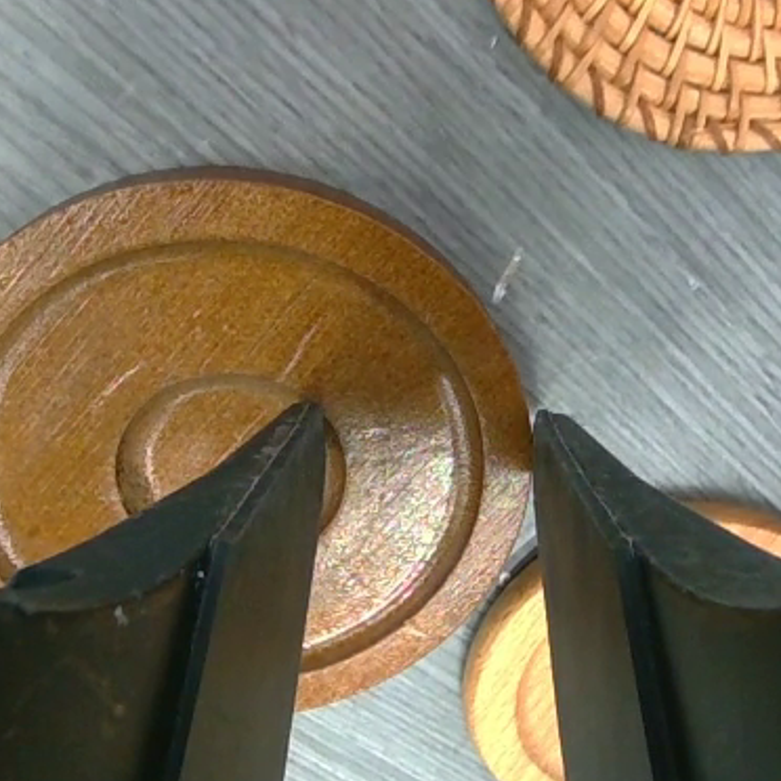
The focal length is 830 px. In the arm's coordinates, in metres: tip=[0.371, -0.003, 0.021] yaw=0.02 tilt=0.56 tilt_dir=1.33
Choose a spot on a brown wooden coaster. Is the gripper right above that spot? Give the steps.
Brown wooden coaster: at (169, 309)
Spot straight below the gripper: (424, 422)
Offset right in the picture: about -0.043 m
Offset up in the picture: about 0.023 m
Picture right, in the arm's axes = (cos(yaw), sin(yaw)) = (cos(0.02), sin(0.02)) = (1.000, 0.020)
Picture up, in the arm's axes = (-sin(yaw), cos(yaw)) = (-0.020, 1.000)
Move = offset right * picture right + offset up * picture up = -0.043 * (1.000, 0.020) + 0.023 * (-0.020, 1.000) = (-0.043, 0.022) m
Goal = tip + move = (0.371, -0.003) + (-0.043, 0.022) = (0.328, 0.019) m
Length of the move = sqrt((-0.043)^2 + 0.022^2) = 0.048 m
Lined up (within 0.02 m)? 0.048 >= 0.02, so no
